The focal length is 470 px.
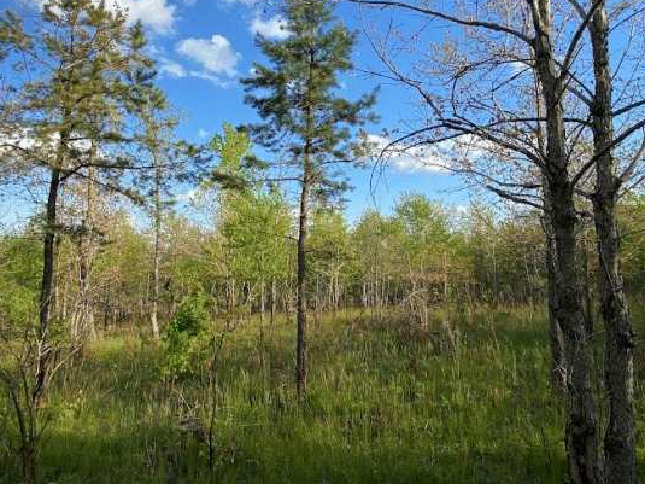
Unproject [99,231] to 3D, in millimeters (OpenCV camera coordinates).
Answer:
(-5038, -322, 11079)

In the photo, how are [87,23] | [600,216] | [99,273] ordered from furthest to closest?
[99,273]
[87,23]
[600,216]

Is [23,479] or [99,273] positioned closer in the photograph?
[23,479]

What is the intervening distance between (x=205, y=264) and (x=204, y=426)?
1463 cm

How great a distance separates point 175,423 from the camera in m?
8.30

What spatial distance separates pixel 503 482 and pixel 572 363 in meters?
2.98

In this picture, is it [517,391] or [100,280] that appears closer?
[517,391]

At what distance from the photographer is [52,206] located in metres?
10.2

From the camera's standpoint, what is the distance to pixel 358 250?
113 ft

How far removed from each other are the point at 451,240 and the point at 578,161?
23.5 meters

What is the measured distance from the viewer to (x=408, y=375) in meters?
10.3

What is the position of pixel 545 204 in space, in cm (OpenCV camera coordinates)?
(174, -30, 358)

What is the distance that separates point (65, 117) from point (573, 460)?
10.4 meters

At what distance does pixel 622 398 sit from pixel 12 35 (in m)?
11.6

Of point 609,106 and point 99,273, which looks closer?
point 609,106

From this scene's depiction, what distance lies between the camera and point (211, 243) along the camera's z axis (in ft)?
70.8

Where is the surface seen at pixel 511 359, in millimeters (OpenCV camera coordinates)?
(4301, 2571, 10829)

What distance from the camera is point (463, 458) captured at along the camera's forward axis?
633 cm

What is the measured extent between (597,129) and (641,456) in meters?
4.49

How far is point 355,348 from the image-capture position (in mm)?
13962

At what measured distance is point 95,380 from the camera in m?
12.4

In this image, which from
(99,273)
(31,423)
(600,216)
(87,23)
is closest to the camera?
(600,216)

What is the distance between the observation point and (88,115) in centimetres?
1015
